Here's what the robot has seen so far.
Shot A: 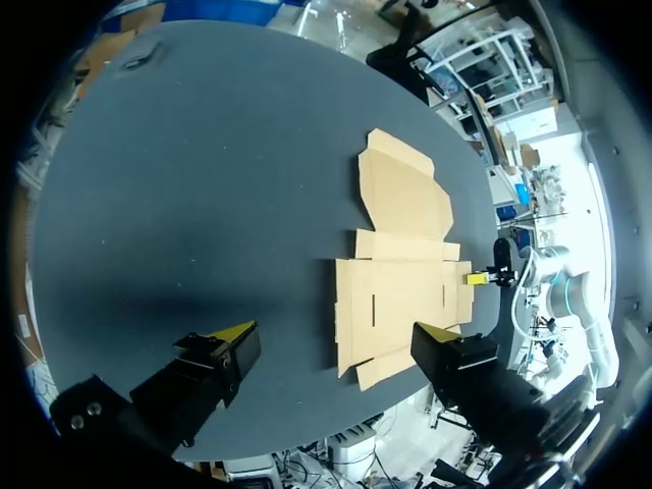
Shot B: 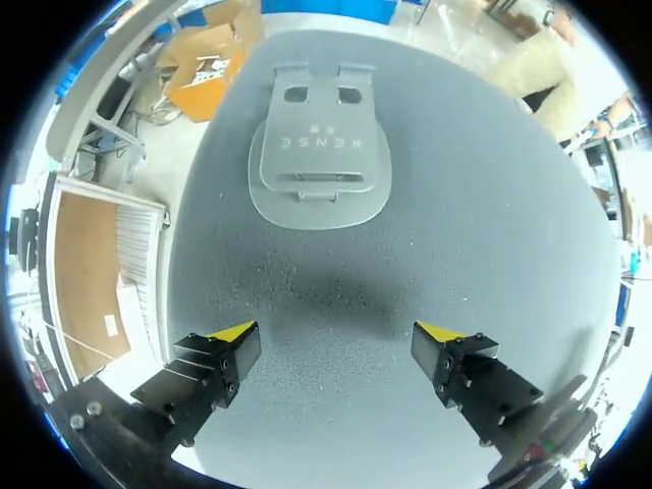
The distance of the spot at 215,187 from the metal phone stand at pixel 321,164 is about 7 centimetres.
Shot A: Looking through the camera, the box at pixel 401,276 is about 32 centimetres away.
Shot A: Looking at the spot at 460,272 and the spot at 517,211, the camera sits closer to the spot at 460,272.
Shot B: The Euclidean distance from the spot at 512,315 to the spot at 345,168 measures 18 centimetres.
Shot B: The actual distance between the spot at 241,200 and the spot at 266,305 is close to 6 centimetres.
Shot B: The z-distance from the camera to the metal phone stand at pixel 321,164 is 10 centimetres.
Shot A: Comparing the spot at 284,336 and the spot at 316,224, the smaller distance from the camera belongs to the spot at 284,336.
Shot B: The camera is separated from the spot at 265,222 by 12 centimetres.
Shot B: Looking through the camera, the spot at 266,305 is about 12 centimetres away.
